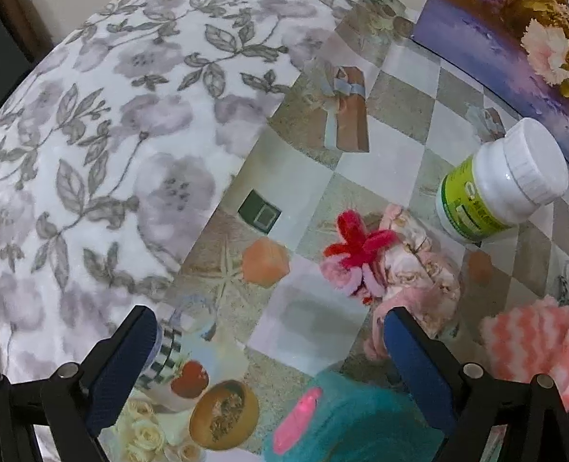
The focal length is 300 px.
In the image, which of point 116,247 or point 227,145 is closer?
point 116,247

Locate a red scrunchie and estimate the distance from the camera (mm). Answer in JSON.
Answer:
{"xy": [353, 242], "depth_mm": 168}

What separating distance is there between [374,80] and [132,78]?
0.742ft

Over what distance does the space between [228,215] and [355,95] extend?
0.153 meters

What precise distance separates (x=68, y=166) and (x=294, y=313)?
0.704 ft

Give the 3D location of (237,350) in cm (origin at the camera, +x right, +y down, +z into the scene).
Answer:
(-2.9, 7.4, 17.0)

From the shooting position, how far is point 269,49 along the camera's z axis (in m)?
0.241

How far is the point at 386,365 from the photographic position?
6.90 inches

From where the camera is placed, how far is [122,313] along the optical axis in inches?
6.64

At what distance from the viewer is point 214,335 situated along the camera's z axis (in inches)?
6.68

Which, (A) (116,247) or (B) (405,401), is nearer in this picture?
(B) (405,401)

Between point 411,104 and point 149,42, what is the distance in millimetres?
270

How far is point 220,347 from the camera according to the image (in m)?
0.169

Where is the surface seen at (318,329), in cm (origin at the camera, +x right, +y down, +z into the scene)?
(2.2, 6.2, 17.9)

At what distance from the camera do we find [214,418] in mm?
155

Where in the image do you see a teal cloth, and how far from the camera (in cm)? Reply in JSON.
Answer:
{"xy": [346, 450], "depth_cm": 8.4}

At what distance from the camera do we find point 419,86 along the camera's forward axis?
0.246 meters

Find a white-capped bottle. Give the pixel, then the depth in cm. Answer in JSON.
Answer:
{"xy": [504, 182], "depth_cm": 13.5}

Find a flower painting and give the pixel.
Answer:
[556,19]

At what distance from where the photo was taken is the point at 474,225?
17.1 centimetres

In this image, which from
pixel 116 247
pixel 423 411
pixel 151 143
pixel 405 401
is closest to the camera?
pixel 423 411
